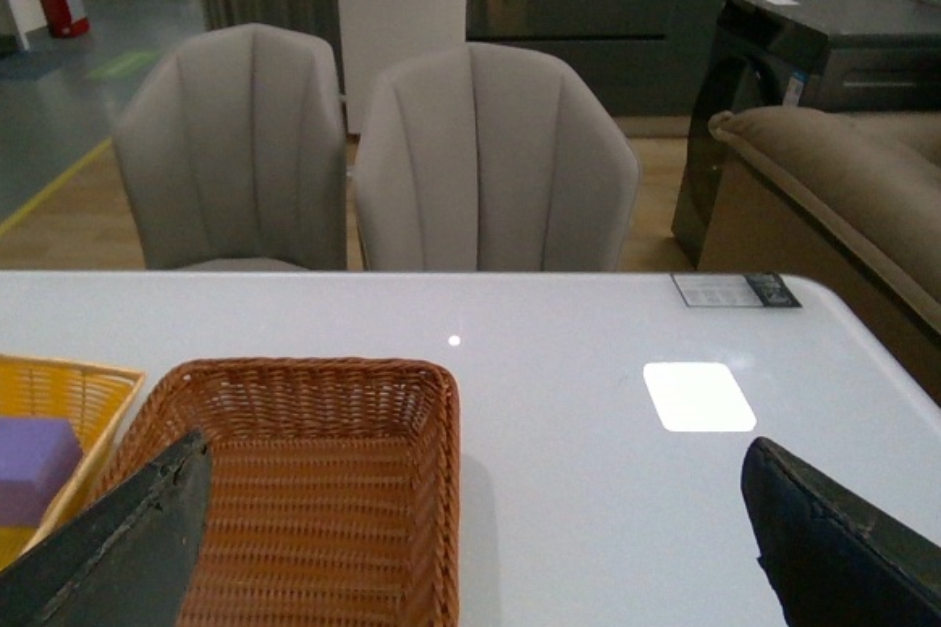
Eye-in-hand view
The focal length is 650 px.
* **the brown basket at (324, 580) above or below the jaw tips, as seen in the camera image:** Below.
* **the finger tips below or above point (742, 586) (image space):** Above.
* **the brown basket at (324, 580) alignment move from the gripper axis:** 7.6 centimeters left and 30.7 centimeters down.
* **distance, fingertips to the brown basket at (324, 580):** 37.9 centimeters.
